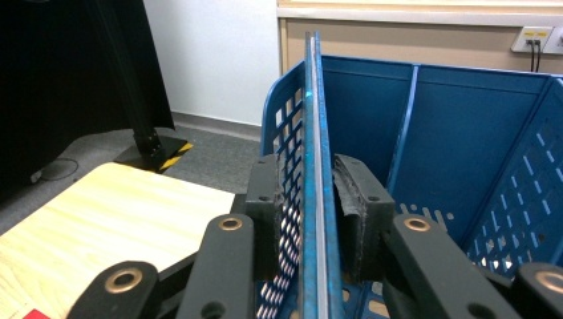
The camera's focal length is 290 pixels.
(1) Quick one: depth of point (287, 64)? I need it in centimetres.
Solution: 143 centimetres
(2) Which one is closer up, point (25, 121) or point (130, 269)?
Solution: point (130, 269)
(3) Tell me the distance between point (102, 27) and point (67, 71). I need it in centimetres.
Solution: 33 centimetres
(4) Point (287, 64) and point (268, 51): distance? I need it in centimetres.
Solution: 11 centimetres
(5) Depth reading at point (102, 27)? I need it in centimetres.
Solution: 123 centimetres
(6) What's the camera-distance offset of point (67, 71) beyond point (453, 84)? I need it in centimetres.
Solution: 117 centimetres
